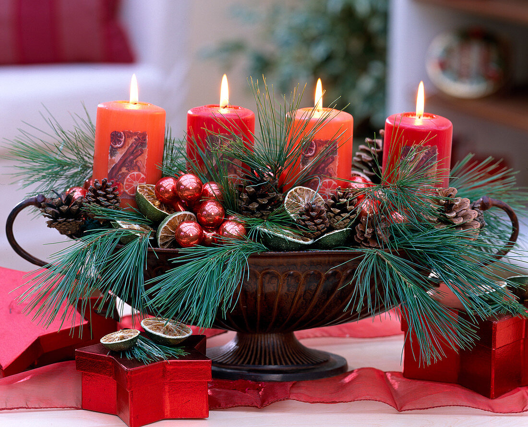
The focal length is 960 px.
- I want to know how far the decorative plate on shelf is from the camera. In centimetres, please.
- around 245.7 cm
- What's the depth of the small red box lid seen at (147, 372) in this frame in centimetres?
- around 85.6 cm
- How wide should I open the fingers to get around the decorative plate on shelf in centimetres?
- around 20.5 cm
